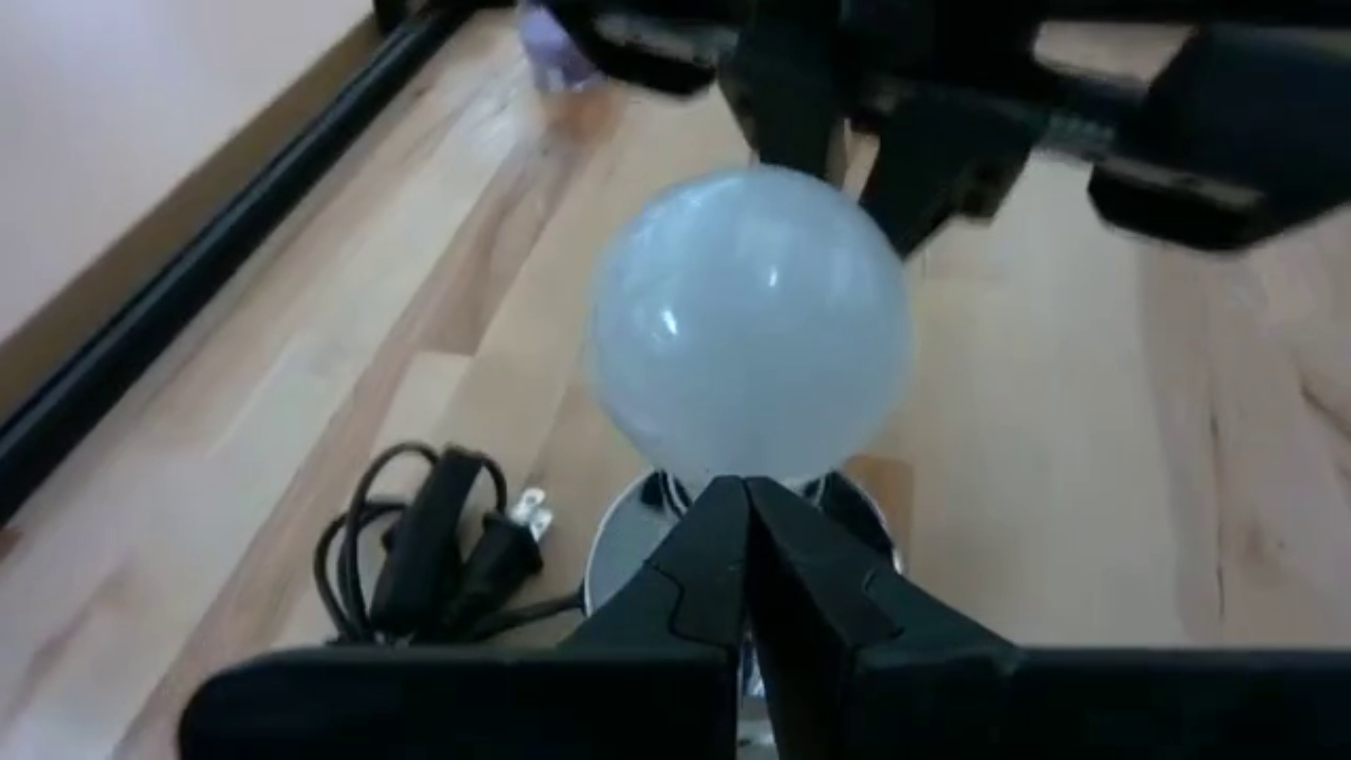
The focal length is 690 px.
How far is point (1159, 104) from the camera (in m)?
0.14
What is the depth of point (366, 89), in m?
0.42
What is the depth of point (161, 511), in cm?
25.9
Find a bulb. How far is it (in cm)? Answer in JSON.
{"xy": [748, 351], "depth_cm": 11.9}
